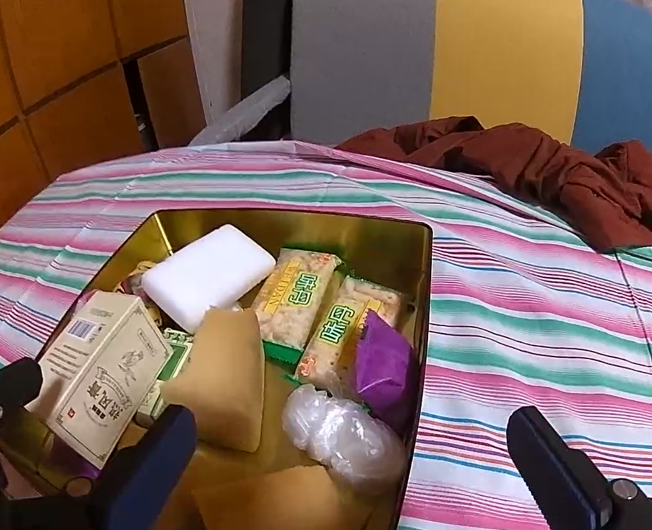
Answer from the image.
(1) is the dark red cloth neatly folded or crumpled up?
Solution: it's crumpled up in a loose heap.
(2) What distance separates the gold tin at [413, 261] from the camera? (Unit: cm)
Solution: around 31.4 cm
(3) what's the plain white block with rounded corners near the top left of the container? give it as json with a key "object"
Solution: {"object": "white sponge-like block"}
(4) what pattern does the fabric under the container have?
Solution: pink, green, blue and white stripes
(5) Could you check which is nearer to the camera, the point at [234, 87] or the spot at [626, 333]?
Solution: the spot at [626, 333]
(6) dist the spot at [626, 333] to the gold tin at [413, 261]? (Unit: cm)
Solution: around 20.9 cm
